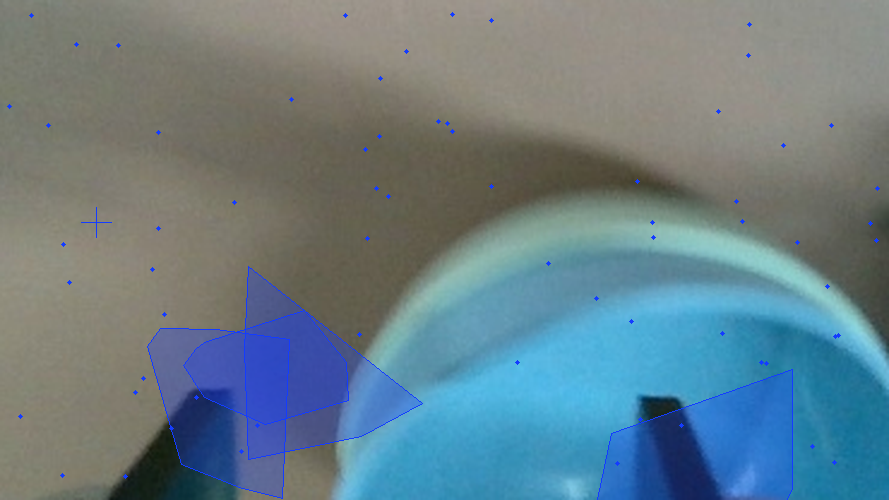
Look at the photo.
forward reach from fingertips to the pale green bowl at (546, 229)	2.5 inches
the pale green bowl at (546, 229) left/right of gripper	Right
